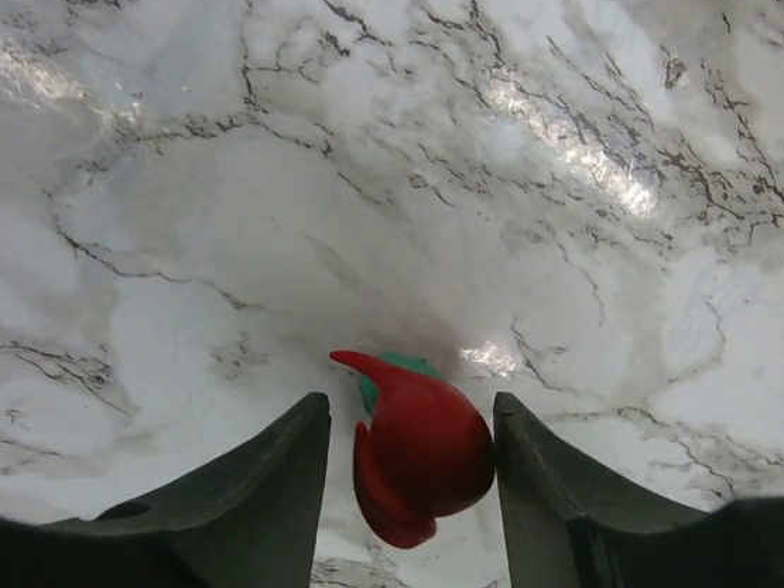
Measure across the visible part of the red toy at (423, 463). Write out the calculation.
Actual span ~ 4.1 cm
Endpoints: (406, 368), (435, 530)
Span in pixels = sqrt((435 - 406)**2 + (530 - 368)**2) = 165 px
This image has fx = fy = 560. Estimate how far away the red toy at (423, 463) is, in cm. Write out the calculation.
Depth = focal length * actual span / span in pixels = 560 * 4.1 / 165 = 13.9 cm
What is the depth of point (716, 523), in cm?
3.9
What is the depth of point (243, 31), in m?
0.128
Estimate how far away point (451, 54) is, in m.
0.133
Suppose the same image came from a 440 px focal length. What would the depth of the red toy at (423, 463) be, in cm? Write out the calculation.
Depth = focal length * actual span / span in pixels = 440 * 4.1 / 165 = 10.9 cm
